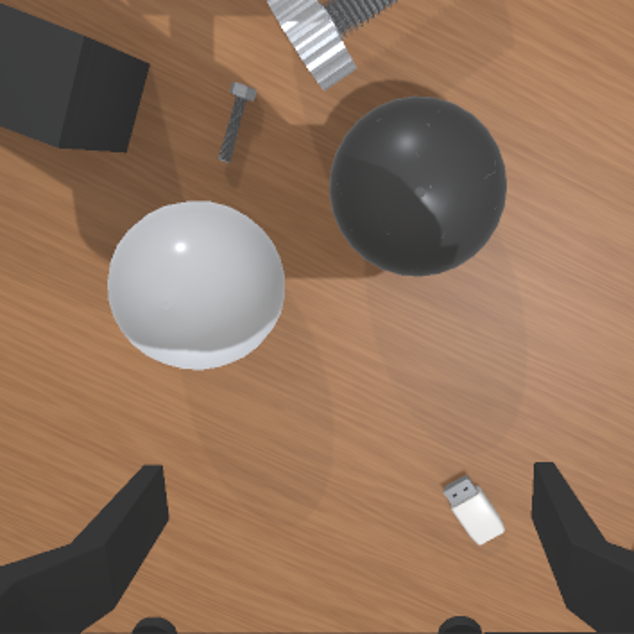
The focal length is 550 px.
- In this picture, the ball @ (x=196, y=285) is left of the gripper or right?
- left
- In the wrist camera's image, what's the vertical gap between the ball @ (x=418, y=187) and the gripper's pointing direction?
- 6.0 centimetres up
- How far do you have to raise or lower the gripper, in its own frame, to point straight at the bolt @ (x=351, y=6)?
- 12.4 centimetres up
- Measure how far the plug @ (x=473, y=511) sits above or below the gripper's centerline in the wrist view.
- 9.8 centimetres down
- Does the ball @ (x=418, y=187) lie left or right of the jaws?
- right
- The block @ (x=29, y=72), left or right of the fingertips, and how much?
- 11.6 centimetres left
